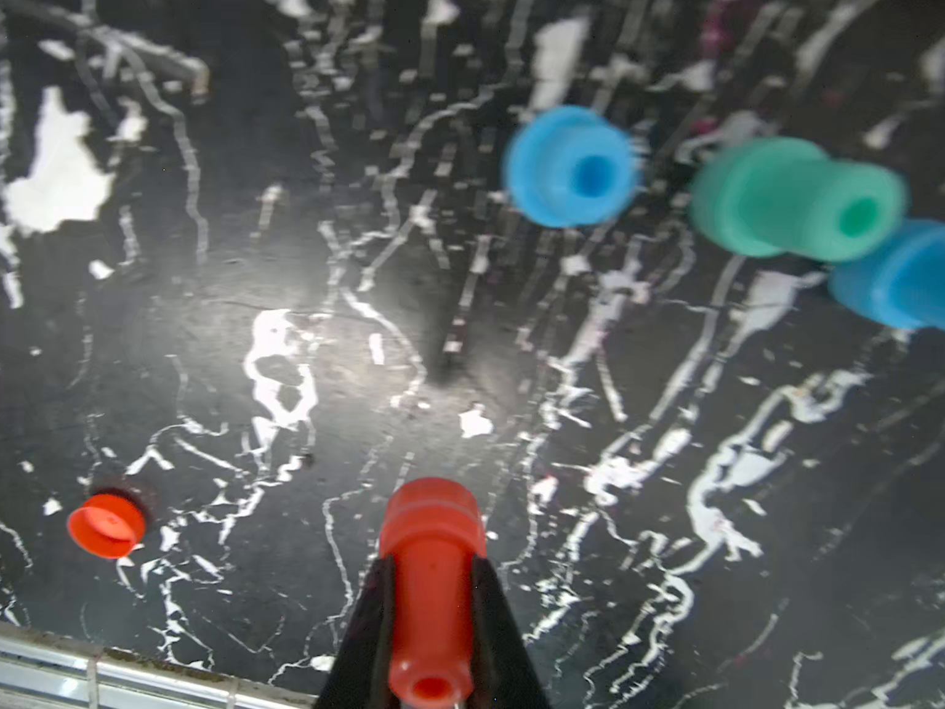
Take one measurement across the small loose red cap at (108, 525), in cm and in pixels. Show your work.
Physical span ≈ 2.7 cm
Endpoints: (85, 502), (132, 550)
Apparent span = √((132 − 85)² + (550 − 502)²) = 67 px
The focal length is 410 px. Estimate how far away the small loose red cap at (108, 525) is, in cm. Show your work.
Depth = focal length × physical span ÷ apparent span = 410 × 2.7 ÷ 67 = 16.5 cm
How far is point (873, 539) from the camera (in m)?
0.164
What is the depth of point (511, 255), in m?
0.126
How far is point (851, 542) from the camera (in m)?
0.165
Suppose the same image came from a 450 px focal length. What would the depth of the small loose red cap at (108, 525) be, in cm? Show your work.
Depth = focal length × physical span ÷ apparent span = 450 × 2.7 ÷ 67 = 18.1 cm
